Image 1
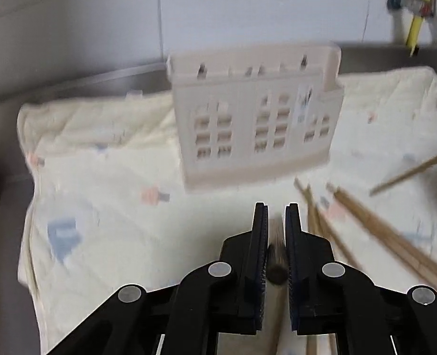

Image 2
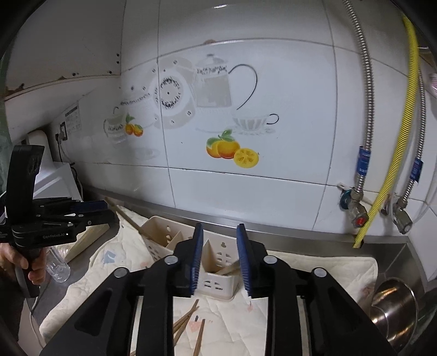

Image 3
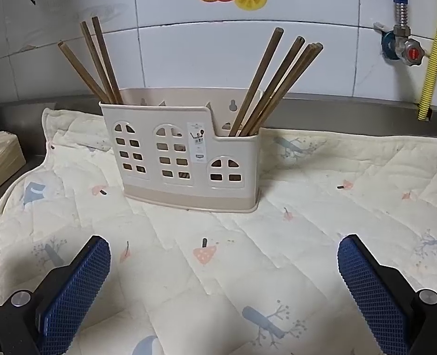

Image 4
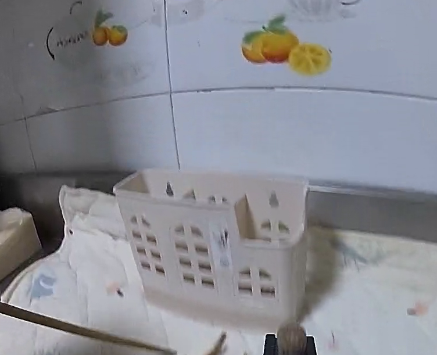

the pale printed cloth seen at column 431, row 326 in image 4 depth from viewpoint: 29.8 cm
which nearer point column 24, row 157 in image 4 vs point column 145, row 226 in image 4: point column 145, row 226 in image 4
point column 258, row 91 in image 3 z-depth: 31.9 cm
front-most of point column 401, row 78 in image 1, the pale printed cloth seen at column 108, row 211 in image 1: the pale printed cloth seen at column 108, row 211 in image 1
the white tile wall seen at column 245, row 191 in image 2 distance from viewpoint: 32.8 cm
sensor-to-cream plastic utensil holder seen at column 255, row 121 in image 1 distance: 28.6 cm
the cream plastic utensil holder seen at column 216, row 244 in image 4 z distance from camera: 31.5 cm
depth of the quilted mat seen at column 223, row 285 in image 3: 27.4 cm
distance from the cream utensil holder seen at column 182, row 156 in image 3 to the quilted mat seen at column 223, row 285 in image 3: 15.1 cm
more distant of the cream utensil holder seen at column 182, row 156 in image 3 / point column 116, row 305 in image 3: the cream utensil holder seen at column 182, row 156 in image 3
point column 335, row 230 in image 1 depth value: 28.8 cm
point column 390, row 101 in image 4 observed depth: 34.2 cm
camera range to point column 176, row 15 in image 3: 37.0 cm
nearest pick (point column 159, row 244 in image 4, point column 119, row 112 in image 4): point column 159, row 244 in image 4
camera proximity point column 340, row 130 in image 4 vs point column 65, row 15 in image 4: point column 340, row 130 in image 4
